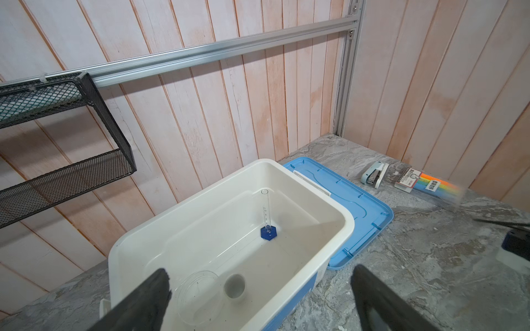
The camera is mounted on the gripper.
From the white bin at pixel (203, 235) to the small white cup at pixel (234, 287): what is the 3D move in camera-relative left/right, up/down and forward/back? Report lengths in mm. Positive means right and down and forward.
Answer:
72, 84, -35
Compared with 60 millimeters, is the small white cup narrower? Answer yes or no.
Answer:
Yes.
